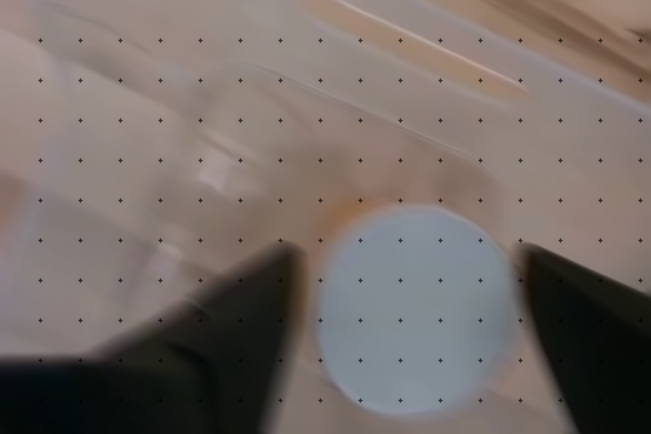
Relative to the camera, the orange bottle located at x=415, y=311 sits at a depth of 93 mm.
